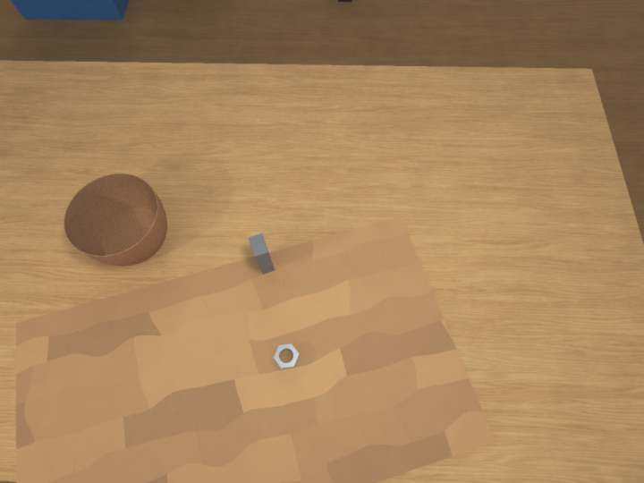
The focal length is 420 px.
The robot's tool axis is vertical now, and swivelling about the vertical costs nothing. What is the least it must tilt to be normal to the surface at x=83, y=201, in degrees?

87

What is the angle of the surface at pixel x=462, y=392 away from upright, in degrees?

90

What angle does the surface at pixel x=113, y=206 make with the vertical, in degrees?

21

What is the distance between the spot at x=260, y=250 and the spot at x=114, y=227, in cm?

28.6

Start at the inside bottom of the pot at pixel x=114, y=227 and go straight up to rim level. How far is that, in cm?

7.9

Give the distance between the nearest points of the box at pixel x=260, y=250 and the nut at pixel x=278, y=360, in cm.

11.8

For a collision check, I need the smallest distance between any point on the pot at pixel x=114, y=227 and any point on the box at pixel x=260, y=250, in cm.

14.3

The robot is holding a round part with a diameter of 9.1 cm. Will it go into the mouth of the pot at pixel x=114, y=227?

yes

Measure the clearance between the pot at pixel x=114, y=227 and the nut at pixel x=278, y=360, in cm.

24.6

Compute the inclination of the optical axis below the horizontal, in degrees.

67

